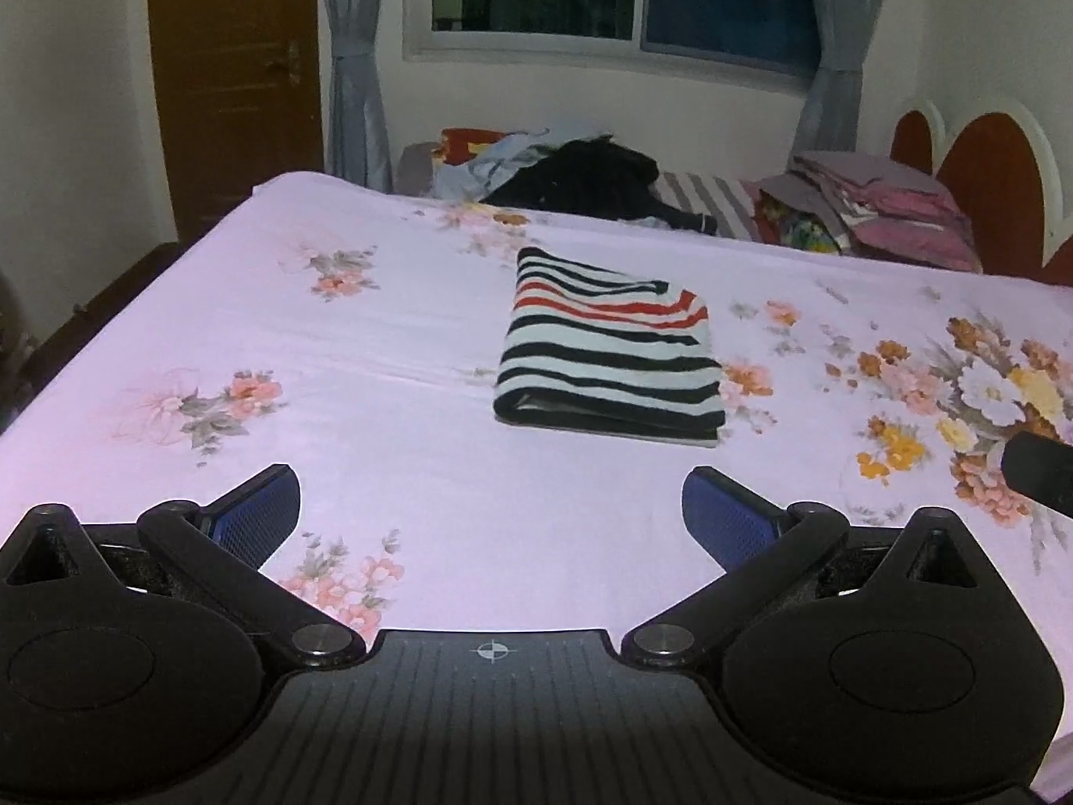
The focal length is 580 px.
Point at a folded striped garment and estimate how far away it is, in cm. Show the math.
Position in the image: (607, 349)
Endpoints: (506, 334), (715, 357)
Size in the image = sqrt((715 - 506)^2 + (357 - 334)^2) = 210 px
Real size: about 21.8 cm
Distance from the camera = focal length * real size / size in the image = 580 * 21.8 / 210 = 60.2 cm
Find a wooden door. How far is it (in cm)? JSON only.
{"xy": [229, 26], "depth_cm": 186.0}
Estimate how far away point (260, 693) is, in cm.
5.0
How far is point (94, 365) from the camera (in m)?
0.521
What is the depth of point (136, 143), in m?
2.094
